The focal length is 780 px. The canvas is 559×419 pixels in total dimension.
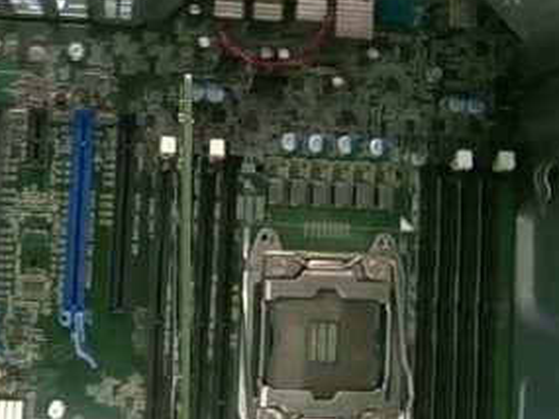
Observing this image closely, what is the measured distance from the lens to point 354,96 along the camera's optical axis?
0.376m

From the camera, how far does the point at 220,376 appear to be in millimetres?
357

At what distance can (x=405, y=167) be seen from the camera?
1.249 ft

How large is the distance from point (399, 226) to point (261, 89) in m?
0.092

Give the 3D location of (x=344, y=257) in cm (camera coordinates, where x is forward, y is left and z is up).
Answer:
(37.0, -2.9, -2.2)

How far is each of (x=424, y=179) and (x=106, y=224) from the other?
151 mm

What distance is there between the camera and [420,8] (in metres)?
0.376

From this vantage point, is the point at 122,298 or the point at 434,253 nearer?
the point at 122,298

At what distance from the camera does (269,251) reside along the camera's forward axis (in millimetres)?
365

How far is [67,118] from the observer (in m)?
0.346

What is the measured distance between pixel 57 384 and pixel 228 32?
18.2 cm

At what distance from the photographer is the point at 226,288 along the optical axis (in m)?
0.360

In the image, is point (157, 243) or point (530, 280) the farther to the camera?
point (530, 280)

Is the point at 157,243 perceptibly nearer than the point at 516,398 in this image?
Yes

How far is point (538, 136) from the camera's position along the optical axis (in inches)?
14.85

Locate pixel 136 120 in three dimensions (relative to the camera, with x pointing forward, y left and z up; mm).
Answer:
(345, 65, 41)

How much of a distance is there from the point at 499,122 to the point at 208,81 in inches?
5.57

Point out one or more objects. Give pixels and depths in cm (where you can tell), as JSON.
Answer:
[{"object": "ram", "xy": [187, 237]}, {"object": "CPU socket", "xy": [322, 343], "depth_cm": 36.9}]
